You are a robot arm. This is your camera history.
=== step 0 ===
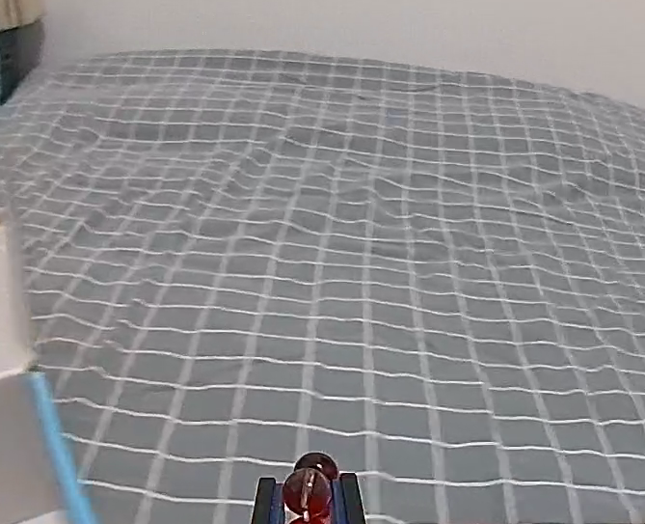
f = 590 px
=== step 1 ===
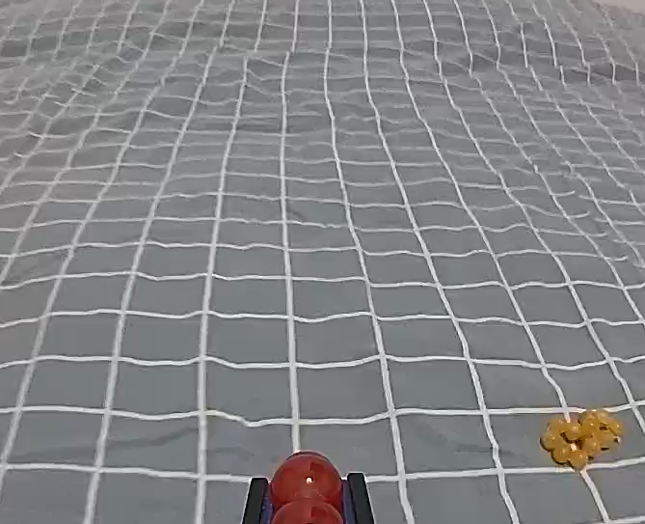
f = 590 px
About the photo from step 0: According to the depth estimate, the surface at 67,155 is 0.843 m from the camera.
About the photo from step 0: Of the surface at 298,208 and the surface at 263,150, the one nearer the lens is the surface at 298,208.
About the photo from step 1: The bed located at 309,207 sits 0.454 m from the camera.
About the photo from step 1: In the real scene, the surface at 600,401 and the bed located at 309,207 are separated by 0.253 m, point to point.
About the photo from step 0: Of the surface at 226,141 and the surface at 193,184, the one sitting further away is the surface at 226,141.
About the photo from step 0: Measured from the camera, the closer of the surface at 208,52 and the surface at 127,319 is the surface at 127,319.
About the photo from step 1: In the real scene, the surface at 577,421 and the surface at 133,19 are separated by 0.801 m, point to point.
